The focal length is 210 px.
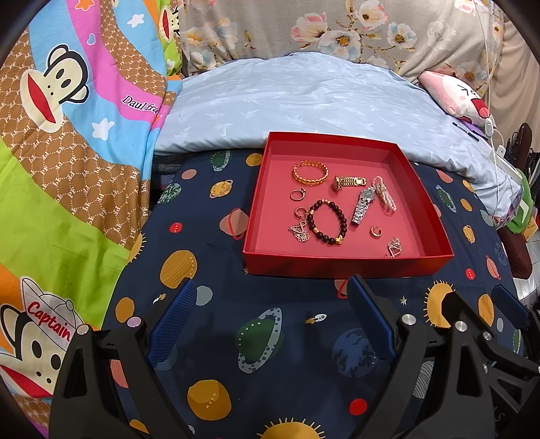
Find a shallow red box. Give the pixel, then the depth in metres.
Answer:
(344, 266), 0.192 metres

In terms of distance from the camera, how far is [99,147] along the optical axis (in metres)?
0.298

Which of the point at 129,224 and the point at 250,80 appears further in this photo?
the point at 250,80

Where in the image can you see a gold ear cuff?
(375,232)

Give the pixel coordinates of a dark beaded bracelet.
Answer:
(327, 221)

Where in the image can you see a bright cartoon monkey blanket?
(68,134)

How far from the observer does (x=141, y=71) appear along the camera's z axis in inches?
16.04

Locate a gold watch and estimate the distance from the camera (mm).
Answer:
(349,182), 314 mm

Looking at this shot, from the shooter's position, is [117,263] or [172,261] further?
[117,263]

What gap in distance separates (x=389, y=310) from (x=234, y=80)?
0.802m

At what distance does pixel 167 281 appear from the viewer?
0.224 m

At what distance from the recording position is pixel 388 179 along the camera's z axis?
323mm

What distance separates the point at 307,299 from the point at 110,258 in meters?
0.309

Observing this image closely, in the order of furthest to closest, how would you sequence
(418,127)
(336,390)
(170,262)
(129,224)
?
(418,127)
(129,224)
(170,262)
(336,390)

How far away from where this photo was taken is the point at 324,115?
1.347 ft

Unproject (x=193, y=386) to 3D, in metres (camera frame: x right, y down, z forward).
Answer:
(-0.076, 0.166, 0.147)

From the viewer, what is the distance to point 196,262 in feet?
0.785

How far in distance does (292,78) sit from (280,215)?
0.611 metres

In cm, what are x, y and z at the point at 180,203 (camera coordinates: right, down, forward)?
(-14.3, -2.6, 31.1)

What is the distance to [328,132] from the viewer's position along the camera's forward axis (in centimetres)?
36.0

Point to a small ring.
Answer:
(297, 194)

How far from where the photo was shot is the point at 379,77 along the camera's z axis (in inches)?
28.34

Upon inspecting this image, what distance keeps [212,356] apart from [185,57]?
3.643 ft
